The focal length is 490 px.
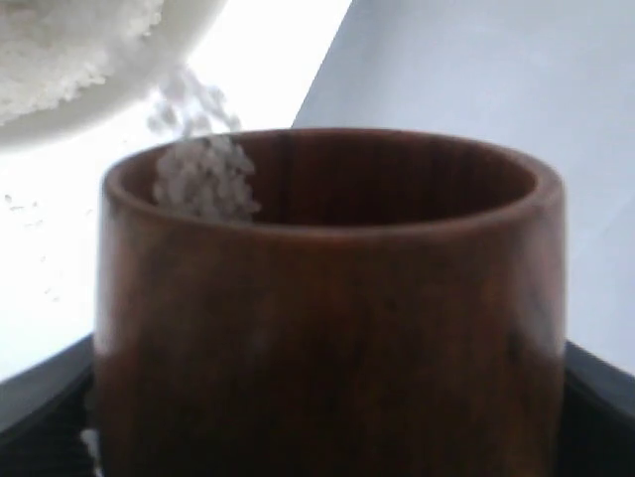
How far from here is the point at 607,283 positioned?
313 mm

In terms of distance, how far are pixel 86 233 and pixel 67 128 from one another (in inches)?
5.23

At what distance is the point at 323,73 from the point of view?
402 millimetres

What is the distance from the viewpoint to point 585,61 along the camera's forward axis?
0.30 metres

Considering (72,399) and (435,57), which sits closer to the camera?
(72,399)

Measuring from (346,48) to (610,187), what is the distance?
213 mm

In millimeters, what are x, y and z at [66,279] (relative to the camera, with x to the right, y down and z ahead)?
(-138, 34, 273)

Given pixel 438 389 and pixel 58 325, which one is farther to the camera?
pixel 58 325

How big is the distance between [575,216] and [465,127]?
9.5 cm

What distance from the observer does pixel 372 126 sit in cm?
39.9

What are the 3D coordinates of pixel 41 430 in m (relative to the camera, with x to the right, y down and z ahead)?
(-0.039, 0.030, 0.069)

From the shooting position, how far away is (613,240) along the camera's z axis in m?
0.31

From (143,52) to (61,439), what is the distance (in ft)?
0.38

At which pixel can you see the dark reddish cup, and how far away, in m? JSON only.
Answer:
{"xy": [327, 318], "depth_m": 0.057}

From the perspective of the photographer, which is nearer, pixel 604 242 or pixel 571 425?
pixel 571 425

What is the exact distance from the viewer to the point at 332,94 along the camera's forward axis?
0.40 metres

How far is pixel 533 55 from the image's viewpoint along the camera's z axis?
0.32 meters

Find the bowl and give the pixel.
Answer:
(89, 60)

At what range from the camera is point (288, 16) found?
0.929 feet
